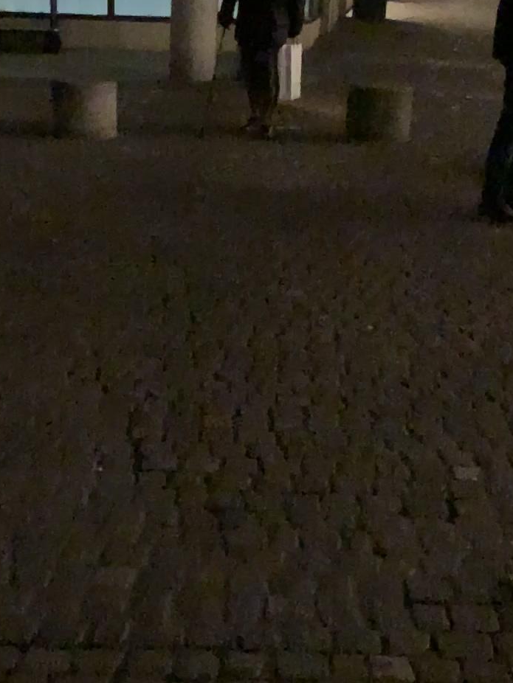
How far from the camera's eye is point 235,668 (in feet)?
7.13

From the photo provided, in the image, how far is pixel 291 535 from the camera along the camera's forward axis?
2718 millimetres

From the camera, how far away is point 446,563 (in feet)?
8.63

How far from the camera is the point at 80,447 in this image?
10.3 feet

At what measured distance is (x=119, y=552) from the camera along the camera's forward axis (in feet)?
8.51

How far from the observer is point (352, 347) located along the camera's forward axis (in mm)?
4099

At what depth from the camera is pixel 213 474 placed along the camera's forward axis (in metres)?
3.02

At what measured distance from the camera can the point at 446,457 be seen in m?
3.19

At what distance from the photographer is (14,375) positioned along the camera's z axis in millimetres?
3678
